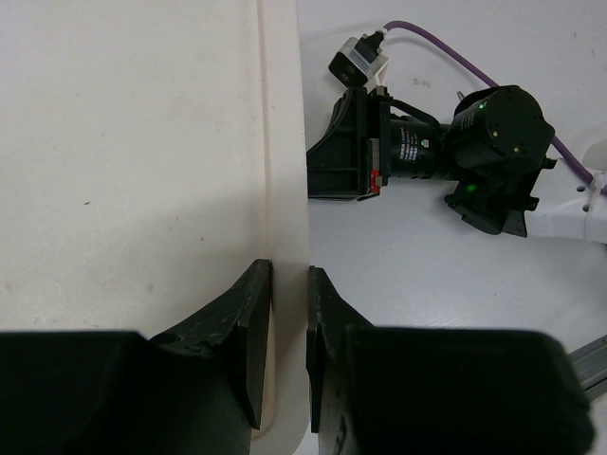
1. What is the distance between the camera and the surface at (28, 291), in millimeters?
137 millimeters
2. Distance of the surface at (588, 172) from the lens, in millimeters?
326 millimeters
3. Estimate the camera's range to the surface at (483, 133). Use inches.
11.4 inches
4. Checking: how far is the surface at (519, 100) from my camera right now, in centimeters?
29.4 centimeters
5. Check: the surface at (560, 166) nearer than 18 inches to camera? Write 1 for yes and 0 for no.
1
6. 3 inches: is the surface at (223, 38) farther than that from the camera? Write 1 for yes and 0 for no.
1
